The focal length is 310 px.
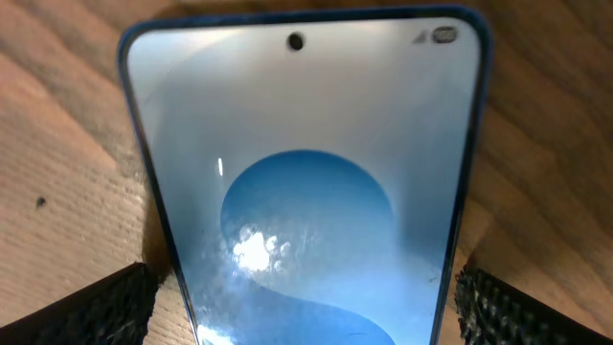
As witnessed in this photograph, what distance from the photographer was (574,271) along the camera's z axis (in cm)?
9.3

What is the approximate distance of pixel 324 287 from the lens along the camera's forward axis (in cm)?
9.0

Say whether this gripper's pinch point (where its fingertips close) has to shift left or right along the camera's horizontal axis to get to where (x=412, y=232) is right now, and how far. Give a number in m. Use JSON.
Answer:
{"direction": "right", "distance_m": 0.030}

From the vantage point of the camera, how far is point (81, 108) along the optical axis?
77 millimetres

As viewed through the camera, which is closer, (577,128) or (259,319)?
(577,128)

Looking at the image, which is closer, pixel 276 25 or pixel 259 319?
pixel 276 25

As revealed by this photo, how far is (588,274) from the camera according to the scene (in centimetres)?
9.4

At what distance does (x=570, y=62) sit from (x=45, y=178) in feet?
0.444

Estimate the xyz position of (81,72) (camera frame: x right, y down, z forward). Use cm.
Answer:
(-5.4, -2.4, 7.3)

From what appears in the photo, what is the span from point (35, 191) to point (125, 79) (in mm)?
46

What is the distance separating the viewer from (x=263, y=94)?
7.4 cm

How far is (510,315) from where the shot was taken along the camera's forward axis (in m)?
0.071

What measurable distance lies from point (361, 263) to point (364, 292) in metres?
0.011

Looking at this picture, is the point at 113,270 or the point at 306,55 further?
the point at 113,270

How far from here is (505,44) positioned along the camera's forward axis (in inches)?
2.67

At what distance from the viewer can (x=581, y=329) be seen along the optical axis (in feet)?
0.196

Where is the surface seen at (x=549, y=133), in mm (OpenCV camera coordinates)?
(59, -10, 76)

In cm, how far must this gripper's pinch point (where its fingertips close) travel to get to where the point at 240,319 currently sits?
2.5

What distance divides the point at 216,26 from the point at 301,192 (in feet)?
0.139

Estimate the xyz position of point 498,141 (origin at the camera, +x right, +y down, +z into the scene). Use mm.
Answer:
(47, -8, 77)

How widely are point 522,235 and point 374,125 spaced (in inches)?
2.17

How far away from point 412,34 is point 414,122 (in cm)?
2.0

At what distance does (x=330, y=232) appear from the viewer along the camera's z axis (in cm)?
8.3

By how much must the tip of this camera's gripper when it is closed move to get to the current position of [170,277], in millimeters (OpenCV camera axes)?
(-44, 0, 4)
